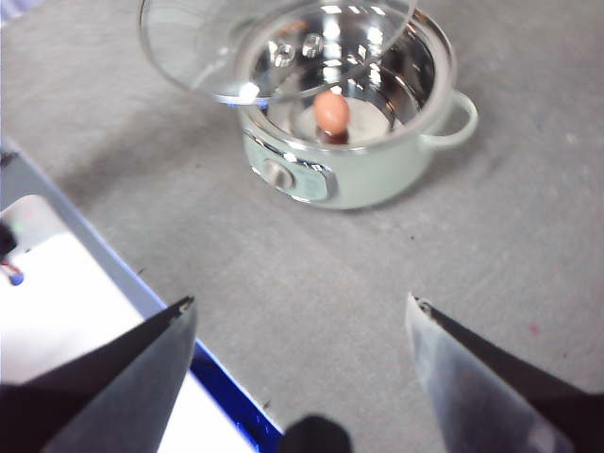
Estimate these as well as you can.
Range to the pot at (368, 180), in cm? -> Depth: 45.2 cm.
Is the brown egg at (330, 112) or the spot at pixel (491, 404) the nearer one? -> the spot at pixel (491, 404)
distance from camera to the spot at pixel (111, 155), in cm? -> Its depth is about 58.8 cm.
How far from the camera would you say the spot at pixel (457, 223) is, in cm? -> Looks like 50.9 cm.
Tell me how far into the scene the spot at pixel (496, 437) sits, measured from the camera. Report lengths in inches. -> 3.4 in.
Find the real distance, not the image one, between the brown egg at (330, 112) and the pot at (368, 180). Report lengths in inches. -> I'd say 3.9 in.
